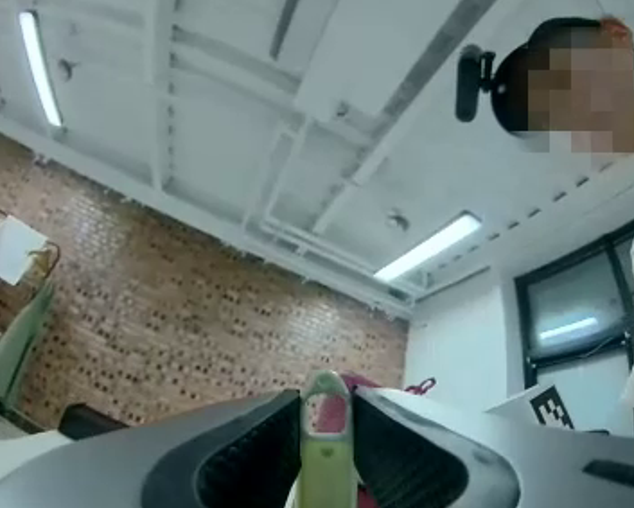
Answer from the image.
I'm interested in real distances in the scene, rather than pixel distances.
**Question:** dist the spot at pixel [345, 79] to the spot at pixel [507, 52]?
**Answer:** 1.02 m

**Question:** Checking: how far is the spot at pixel [105, 87] from my camera right now?
**Answer:** 2.00 m

**Question:** what depth is the spot at pixel [431, 209] at
**Answer:** 2.41 m

**Question:** How far is the spot at pixel [273, 180] from where the picture was taken?
**Answer:** 2.56 m

**Question:** Distance of the spot at pixel [105, 87] relative to the spot at pixel [401, 280]?
**Answer:** 3.75 m

**Question:** Please give distance of the spot at pixel [273, 180] from the spot at pixel [537, 340].
**Answer:** 2.93 m

**Question:** Can you tell if the spot at pixel [345, 79] is closer to the camera than the spot at pixel [401, 280]?
**Answer:** yes

**Question:** Which sits in front relative to the camera, the spot at pixel [537, 340] or the spot at pixel [507, 52]?
**Answer:** the spot at pixel [507, 52]

